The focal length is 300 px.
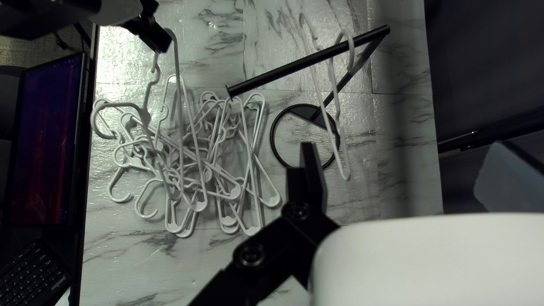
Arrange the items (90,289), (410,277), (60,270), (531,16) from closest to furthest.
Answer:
(410,277), (90,289), (531,16), (60,270)

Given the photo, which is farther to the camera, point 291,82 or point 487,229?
point 291,82

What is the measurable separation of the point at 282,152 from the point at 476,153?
1.605 ft

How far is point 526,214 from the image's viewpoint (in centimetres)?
7.9

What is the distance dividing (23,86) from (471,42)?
3.464 ft

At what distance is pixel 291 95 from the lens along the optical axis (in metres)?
0.69

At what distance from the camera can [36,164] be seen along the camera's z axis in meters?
0.62

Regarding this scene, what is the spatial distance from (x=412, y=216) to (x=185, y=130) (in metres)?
0.54

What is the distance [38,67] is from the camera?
2.145ft

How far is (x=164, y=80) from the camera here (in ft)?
2.15

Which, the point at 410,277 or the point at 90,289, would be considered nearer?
the point at 410,277

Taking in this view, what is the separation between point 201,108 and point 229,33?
7.64 inches

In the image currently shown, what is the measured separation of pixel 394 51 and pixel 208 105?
0.48 metres

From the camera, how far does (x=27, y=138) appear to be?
62.9 cm

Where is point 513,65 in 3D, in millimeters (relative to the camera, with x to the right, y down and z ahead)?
(525, -198, 658)

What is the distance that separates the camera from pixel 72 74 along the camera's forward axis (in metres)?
0.63

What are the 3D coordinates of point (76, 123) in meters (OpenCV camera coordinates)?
(-0.399, -0.066, 0.609)

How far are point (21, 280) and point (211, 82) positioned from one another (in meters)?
0.67

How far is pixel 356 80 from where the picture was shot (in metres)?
0.72

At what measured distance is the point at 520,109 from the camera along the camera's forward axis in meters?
0.64

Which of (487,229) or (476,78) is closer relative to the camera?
(487,229)

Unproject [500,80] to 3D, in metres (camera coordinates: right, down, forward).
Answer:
(0.521, -0.173, 0.689)

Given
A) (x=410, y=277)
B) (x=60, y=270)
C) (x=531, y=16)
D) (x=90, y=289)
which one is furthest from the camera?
(x=60, y=270)
